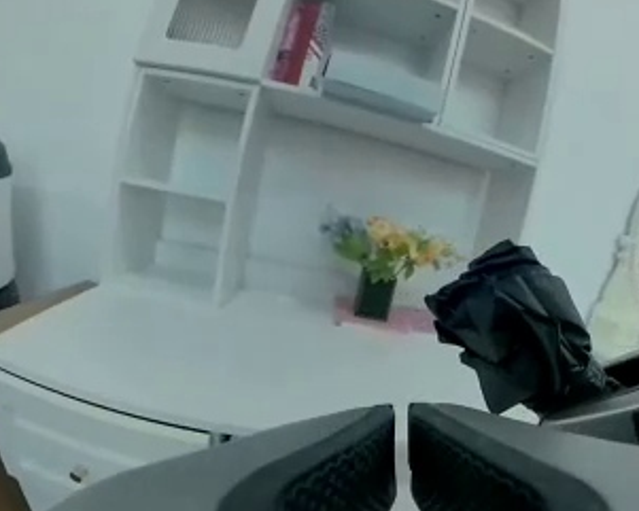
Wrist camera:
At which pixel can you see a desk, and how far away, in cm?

(x=179, y=355), 52.3 cm

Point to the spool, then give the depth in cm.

not in view

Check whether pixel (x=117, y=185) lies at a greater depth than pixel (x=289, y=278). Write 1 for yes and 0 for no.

0

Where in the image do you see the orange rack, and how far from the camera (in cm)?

not in frame

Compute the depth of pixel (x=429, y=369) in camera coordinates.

61.0 cm

